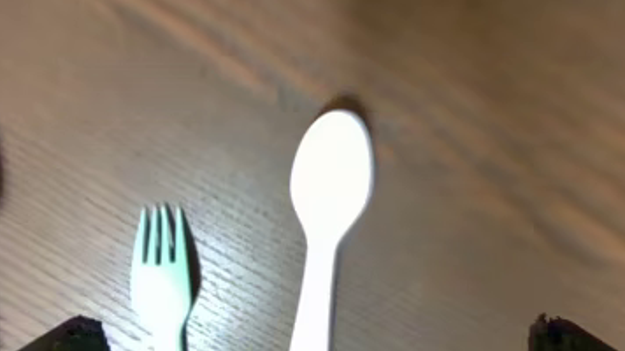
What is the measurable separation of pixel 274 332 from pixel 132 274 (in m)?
0.068

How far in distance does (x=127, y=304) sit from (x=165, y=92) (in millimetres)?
98

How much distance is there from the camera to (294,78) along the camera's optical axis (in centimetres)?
24.2

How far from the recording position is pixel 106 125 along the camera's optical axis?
248mm

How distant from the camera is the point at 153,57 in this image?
0.242 metres

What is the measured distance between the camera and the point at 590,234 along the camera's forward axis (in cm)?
25.0

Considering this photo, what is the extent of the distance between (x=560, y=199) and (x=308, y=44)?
128mm

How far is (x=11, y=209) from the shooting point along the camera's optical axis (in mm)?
256

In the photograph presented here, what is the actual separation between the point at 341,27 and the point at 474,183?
8.8cm

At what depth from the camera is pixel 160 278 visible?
0.248 m

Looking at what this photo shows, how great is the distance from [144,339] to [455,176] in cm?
15.9

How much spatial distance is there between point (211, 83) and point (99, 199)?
0.072 meters

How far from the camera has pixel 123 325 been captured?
0.264 m

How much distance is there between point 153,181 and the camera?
0.251 metres

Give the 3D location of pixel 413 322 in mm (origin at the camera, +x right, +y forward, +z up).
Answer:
(45, 260, -66)

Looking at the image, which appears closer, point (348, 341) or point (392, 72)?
point (392, 72)

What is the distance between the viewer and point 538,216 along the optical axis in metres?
0.249

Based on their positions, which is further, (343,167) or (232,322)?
(232,322)

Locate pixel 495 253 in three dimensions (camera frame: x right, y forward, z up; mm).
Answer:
(81, 253, -34)

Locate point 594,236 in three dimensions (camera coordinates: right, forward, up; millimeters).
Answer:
(124, 250, -26)

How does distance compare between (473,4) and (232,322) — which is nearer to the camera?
(473,4)
